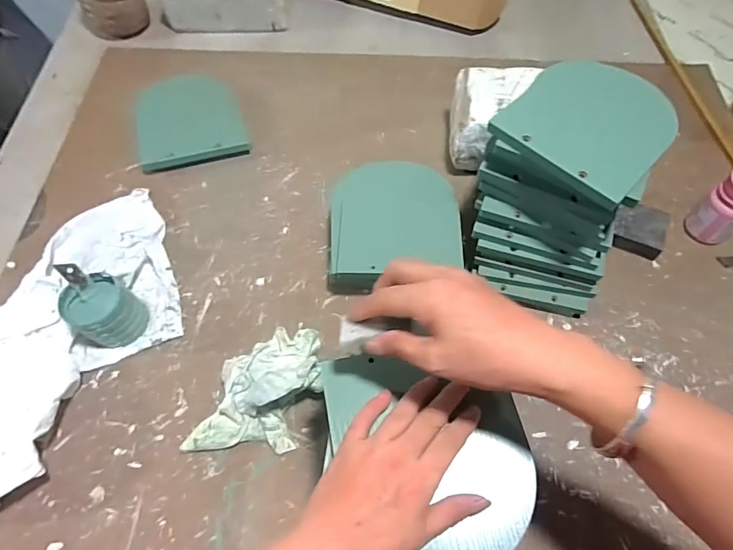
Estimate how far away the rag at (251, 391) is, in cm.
45.3
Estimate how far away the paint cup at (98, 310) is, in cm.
48.6
